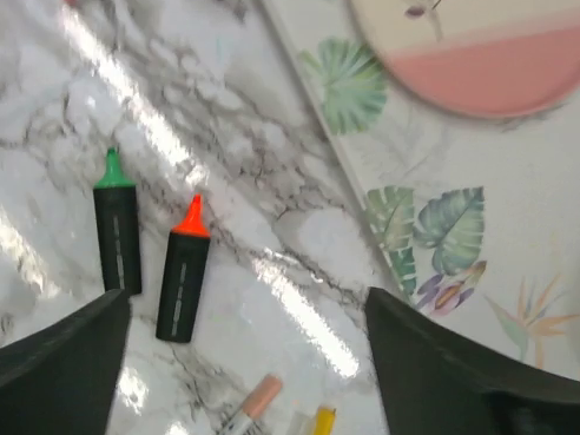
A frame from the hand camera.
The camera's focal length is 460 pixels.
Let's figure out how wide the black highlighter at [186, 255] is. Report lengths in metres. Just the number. 0.026
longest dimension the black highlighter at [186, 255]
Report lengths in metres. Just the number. 0.098
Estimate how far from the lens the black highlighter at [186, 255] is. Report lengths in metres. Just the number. 0.304
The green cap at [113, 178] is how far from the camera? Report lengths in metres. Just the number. 0.300
